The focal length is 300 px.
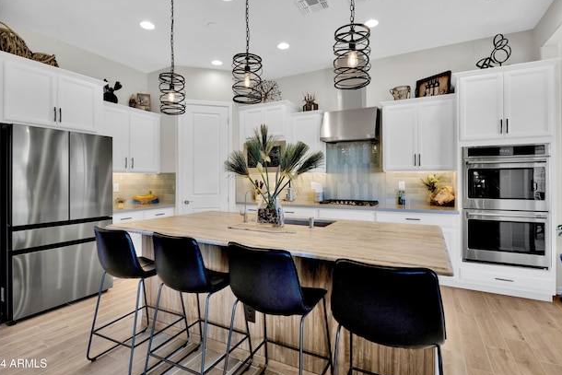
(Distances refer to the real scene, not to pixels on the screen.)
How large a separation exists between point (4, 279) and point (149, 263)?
153 cm

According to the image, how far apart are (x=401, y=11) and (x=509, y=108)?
1577mm

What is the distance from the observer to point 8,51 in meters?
2.78

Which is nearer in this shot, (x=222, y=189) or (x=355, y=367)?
(x=355, y=367)

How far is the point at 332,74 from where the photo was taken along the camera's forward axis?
188 inches

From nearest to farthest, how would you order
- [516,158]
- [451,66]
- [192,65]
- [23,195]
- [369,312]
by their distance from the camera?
[369,312] → [23,195] → [516,158] → [451,66] → [192,65]

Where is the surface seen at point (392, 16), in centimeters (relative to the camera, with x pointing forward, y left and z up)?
(327, -123, 189)

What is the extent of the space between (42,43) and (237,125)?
271 cm

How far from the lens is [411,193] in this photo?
4.27m

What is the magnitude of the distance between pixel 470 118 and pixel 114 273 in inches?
153

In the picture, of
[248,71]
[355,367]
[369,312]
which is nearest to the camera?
[369,312]

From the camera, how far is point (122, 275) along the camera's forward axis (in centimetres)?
199

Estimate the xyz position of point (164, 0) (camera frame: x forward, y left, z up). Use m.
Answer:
(2.93, 1.17, 1.88)

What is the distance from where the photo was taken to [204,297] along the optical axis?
2.30 meters

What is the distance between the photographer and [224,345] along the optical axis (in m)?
2.22

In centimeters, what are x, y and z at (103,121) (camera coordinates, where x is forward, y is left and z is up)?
(381, 232, 87)

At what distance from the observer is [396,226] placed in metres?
2.32

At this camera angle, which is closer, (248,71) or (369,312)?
(369,312)

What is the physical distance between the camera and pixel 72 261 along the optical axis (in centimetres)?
308

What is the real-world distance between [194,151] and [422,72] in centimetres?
357

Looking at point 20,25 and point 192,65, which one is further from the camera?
point 192,65

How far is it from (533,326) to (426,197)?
1.88 m

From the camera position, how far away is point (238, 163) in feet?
7.84
